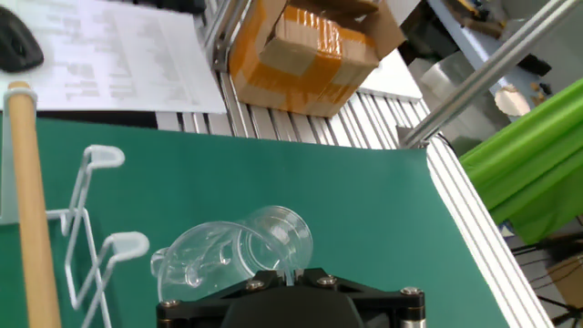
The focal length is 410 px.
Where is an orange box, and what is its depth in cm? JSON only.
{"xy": [312, 45], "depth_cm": 61.0}
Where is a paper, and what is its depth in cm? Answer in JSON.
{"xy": [126, 64], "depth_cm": 60.0}
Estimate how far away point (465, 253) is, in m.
0.728
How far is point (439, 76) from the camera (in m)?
1.890
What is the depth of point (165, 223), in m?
0.488
